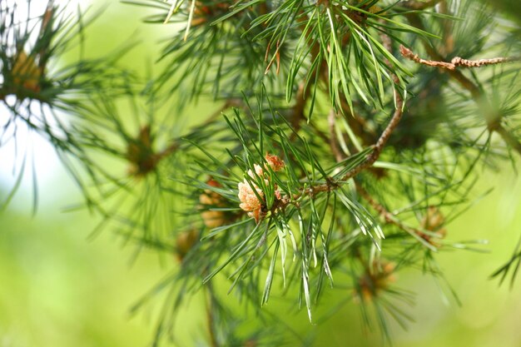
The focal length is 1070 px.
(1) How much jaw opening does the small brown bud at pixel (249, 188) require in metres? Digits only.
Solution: 0.016
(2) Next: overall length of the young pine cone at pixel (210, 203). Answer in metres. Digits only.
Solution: 0.023
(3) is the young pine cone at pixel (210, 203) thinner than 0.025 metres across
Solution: yes
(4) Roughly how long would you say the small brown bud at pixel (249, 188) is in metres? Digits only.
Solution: 0.023
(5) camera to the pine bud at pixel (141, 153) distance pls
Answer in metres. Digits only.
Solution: 0.610
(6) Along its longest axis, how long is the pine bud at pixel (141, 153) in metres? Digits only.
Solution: 0.029
